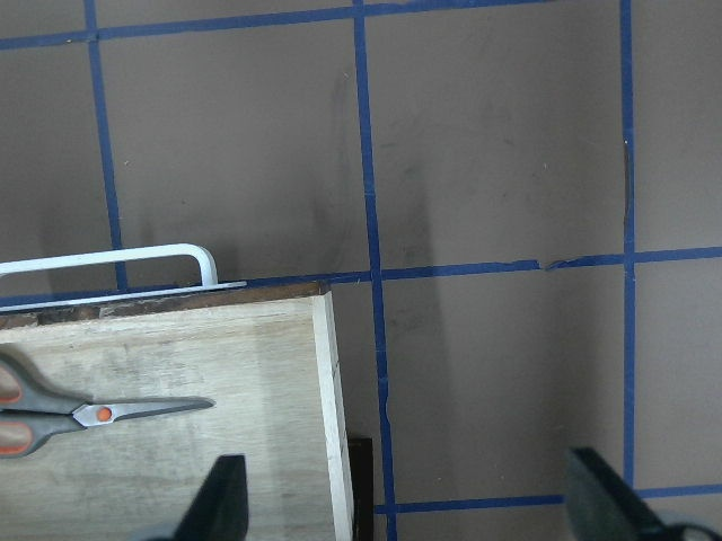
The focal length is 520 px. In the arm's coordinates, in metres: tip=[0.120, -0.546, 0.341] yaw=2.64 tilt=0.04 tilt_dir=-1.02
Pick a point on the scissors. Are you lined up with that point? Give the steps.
Scissors: pixel (36, 414)
Going straight down, the gripper lands at: (388, 303)
Gap right in the picture ≈ -0.274 m
Gap up in the picture ≈ -0.065 m
Picture right, in the arm's axes = (cos(yaw), sin(yaw)) = (cos(2.64), sin(2.64)) = (-0.877, 0.481)
Picture up, in the arm's axes = (-sin(yaw), cos(yaw)) = (-0.481, -0.877)
Move = gap right × picture right + gap up × picture up = -0.274 × (-0.877, 0.481) + (-0.065) × (-0.481, -0.877) = (0.272, -0.075) m
Target = tip + move = (0.120, -0.546) + (0.272, -0.075) = (0.392, -0.621) m
Length of the move = √(0.272² + (-0.075)²) = 0.282 m
Lined up (within 0.02 m)? 0.282 ≥ 0.02, so no
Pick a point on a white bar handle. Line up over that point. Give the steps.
White bar handle: pixel (169, 250)
Going straight down, the gripper lands at: (388, 303)
Gap right in the picture ≈ -0.158 m
Gap up in the picture ≈ 0.060 m
Picture right, in the arm's axes = (cos(yaw), sin(yaw)) = (cos(2.64), sin(2.64)) = (-0.877, 0.481)
Picture up, in the arm's axes = (-sin(yaw), cos(yaw)) = (-0.481, -0.877)
Move = gap right × picture right + gap up × picture up = -0.158 × (-0.877, 0.481) + 0.060 × (-0.481, -0.877) = (0.110, -0.129) m
Target = tip + move = (0.120, -0.546) + (0.110, -0.129) = (0.230, -0.675) m
Length of the move = √(0.110² + (-0.129)²) = 0.170 m
Lined up before moving (within 0.02 m)? 0.170 ≥ 0.02, so no
